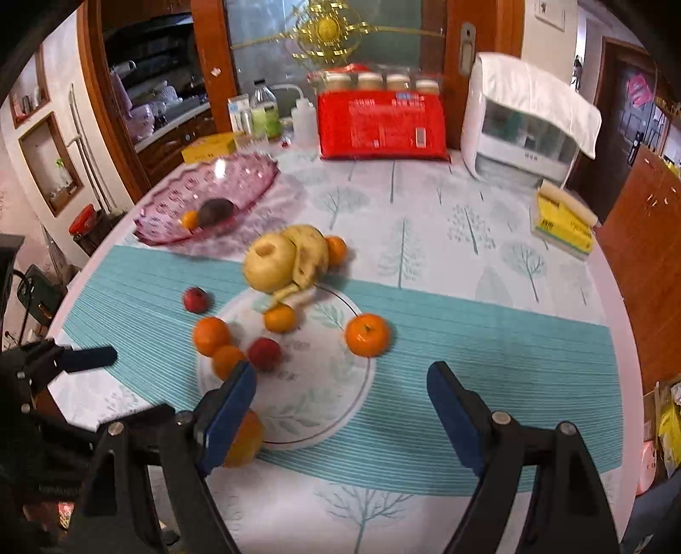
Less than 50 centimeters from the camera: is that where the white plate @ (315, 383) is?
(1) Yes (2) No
(1) Yes
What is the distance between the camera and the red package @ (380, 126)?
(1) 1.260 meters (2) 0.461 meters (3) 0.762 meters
(2) 0.461 meters
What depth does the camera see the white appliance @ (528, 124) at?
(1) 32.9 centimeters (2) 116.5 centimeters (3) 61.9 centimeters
(1) 32.9 centimeters
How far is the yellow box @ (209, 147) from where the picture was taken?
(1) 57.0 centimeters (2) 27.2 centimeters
(1) 57.0 centimeters
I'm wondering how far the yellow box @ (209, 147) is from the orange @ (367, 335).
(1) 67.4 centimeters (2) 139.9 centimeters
(1) 67.4 centimeters
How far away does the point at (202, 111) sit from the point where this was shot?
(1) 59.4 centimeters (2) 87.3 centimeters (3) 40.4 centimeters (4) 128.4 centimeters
(4) 128.4 centimeters
